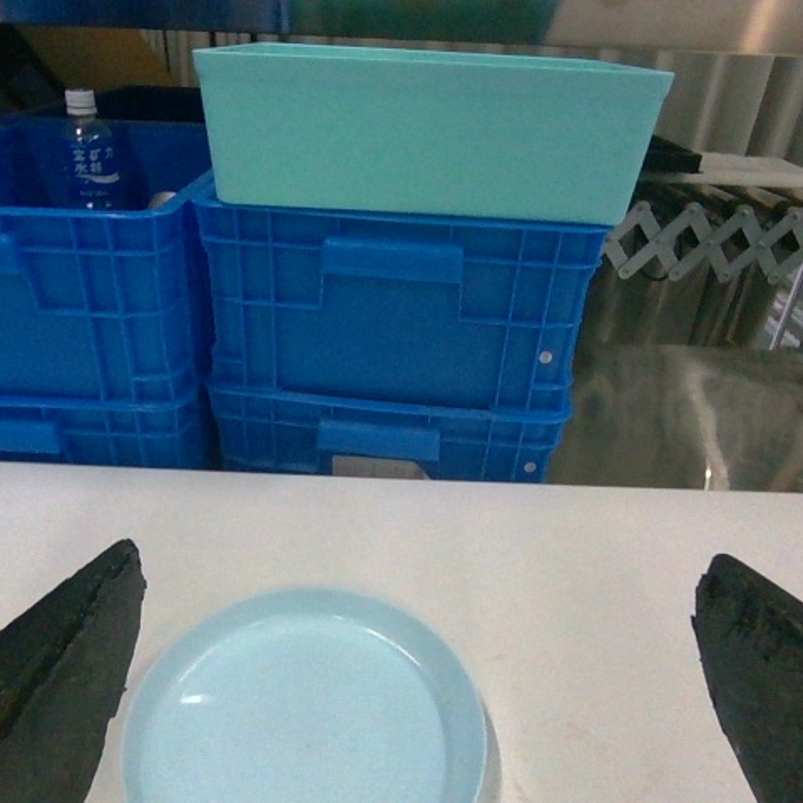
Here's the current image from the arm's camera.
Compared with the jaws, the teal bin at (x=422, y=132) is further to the right in the image.
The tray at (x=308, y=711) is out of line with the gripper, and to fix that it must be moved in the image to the right.
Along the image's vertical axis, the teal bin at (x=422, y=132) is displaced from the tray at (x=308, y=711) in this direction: up.
